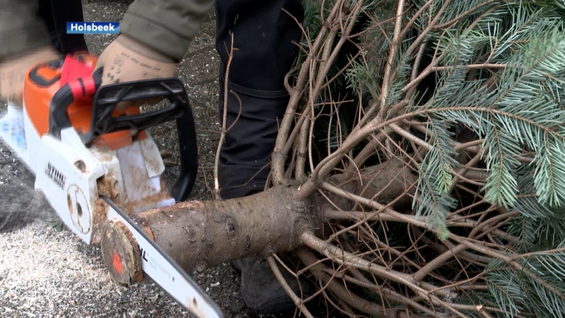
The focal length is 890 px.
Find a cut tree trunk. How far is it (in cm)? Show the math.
Pixel: (243, 222)
Endpoints: (105, 258), (414, 180)
Apparent size = sqrt((414 - 105)^2 + (258 - 180)^2) = 319 px
Real size ≈ 48.7 cm
Depth = focal length * real size / apparent size = 890 * 48.7 / 319 = 135.9 cm
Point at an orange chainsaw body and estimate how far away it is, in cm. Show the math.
Pixel: (75, 111)
Endpoints: (26, 77), (139, 139)
Apparent size = sqrt((139 - 26)^2 + (139 - 77)^2) = 129 px
Real size ≈ 19.3 cm
Depth = focal length * real size / apparent size = 890 * 19.3 / 129 = 133.2 cm
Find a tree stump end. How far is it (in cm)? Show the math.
Pixel: (121, 253)
Endpoints: (109, 220), (131, 285)
Apparent size = sqrt((131 - 109)^2 + (285 - 220)^2) = 69 px
Real size ≈ 9.5 cm
Depth = focal length * real size / apparent size = 890 * 9.5 / 69 = 122.5 cm
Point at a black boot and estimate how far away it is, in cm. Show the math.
Pixel: (268, 287)
Endpoints: (230, 264), (305, 298)
Apparent size = sqrt((305 - 230)^2 + (298 - 264)^2) = 82 px
Real size ≈ 13.8 cm
Depth = focal length * real size / apparent size = 890 * 13.8 / 82 = 149.8 cm
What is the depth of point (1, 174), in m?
1.776
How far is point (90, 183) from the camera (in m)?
1.223
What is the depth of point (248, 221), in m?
1.364
